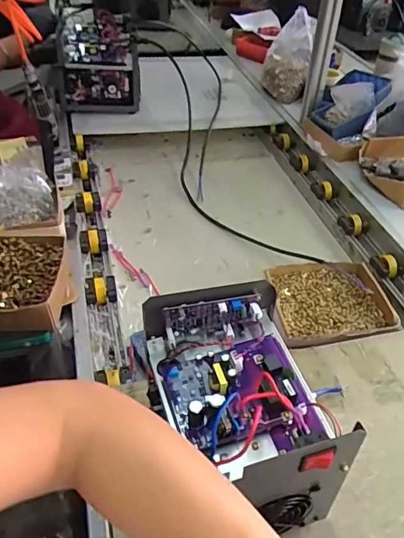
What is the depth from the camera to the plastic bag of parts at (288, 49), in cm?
150.0
